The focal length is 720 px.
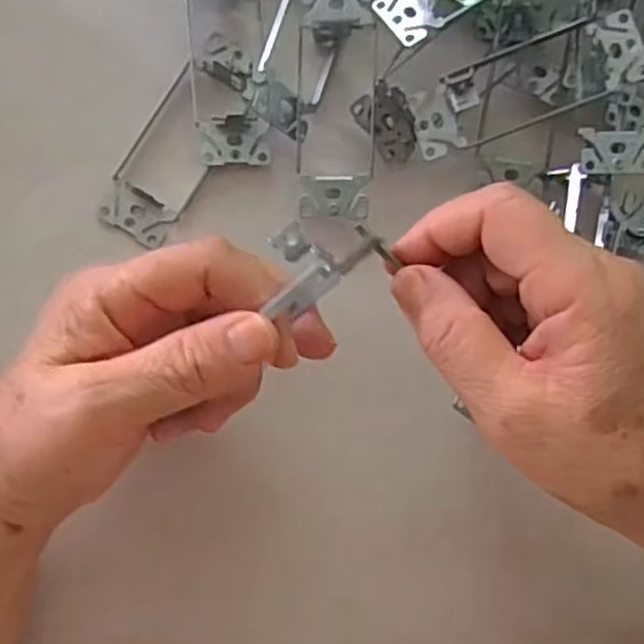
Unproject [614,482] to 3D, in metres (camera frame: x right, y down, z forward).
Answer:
(0.093, 0.051, 0.226)

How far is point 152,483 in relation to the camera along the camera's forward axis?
0.326m

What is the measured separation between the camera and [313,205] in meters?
0.342

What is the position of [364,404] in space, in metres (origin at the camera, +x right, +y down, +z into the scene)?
(0.020, 0.039, 0.338)

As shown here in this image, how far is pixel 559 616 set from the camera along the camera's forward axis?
0.333 meters

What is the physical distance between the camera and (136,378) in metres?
0.230

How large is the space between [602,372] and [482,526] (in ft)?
0.458

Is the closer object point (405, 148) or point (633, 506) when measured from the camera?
point (633, 506)

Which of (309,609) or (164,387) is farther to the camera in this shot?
(309,609)

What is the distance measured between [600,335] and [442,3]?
18.9cm

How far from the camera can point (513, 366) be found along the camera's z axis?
23.8cm

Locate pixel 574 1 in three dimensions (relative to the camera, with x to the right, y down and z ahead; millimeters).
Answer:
(116, -147, 338)

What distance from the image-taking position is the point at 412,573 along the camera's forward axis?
0.332 metres

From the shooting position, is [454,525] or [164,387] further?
[454,525]

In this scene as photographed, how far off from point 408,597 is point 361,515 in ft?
0.143

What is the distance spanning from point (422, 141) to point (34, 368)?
202mm

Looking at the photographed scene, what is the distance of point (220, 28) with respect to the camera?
353mm

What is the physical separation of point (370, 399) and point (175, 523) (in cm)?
10.8

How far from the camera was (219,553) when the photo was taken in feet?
1.078

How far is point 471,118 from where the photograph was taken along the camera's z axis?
0.346 m

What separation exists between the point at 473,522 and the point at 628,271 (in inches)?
6.17
